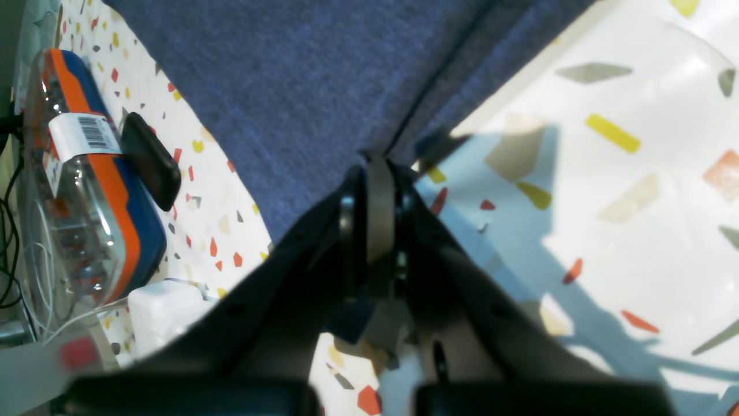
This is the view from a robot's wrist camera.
[request] How far from the camera would you say the point at (236,304) is?
[reply] 63 mm.
